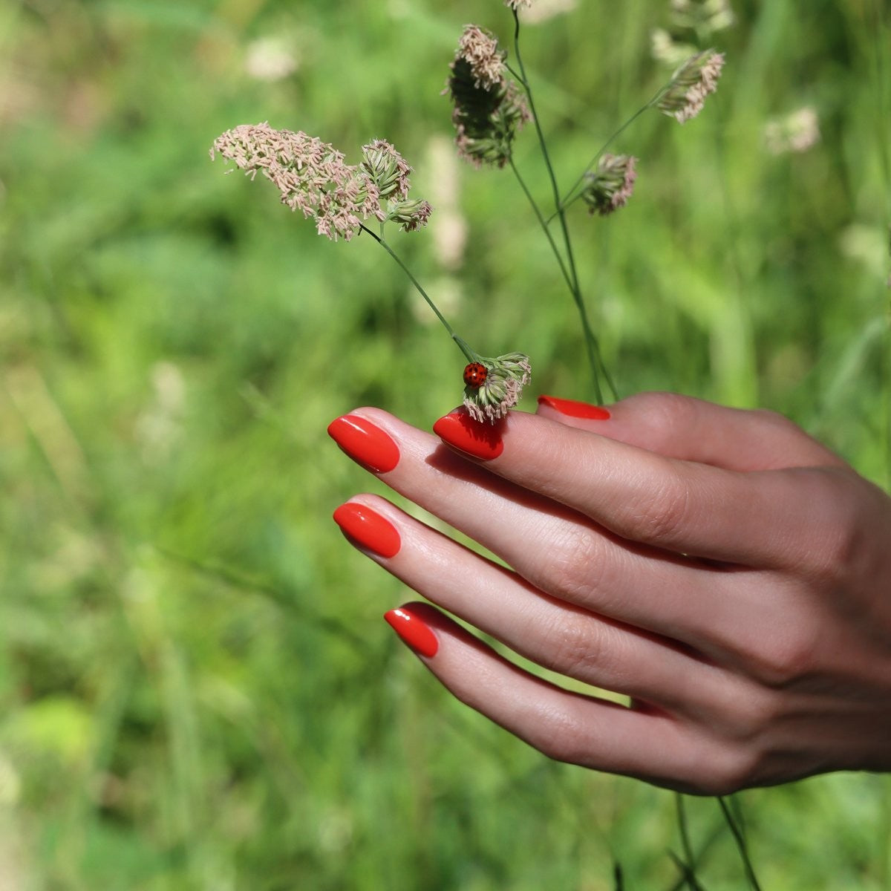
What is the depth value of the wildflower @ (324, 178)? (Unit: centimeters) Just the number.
29.1

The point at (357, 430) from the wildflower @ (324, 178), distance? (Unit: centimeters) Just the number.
8.3

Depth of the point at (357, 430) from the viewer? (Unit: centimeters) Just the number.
35.6

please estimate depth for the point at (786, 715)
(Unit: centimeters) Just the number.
37.6

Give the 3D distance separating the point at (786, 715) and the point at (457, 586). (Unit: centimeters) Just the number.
9.5

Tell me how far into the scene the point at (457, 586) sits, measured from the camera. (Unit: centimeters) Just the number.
36.8

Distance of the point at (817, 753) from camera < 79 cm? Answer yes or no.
Yes

